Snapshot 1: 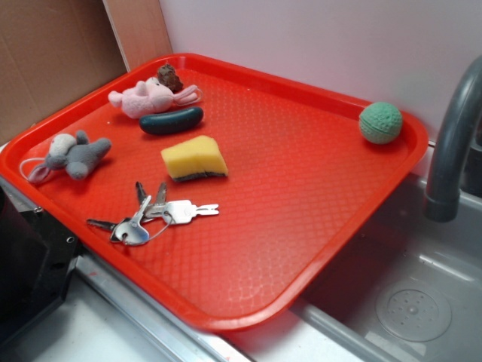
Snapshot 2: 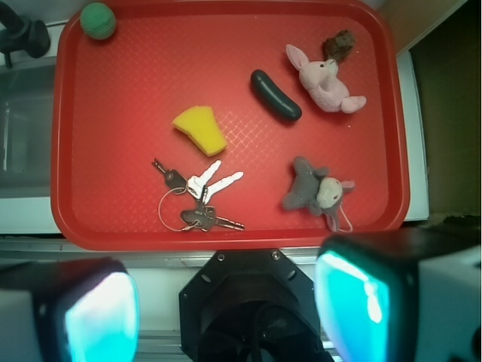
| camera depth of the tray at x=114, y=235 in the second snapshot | 275 mm |
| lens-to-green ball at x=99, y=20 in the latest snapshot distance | 266 mm |
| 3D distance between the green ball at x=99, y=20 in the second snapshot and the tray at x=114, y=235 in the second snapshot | 245 mm |
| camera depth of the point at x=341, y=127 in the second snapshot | 295 mm |
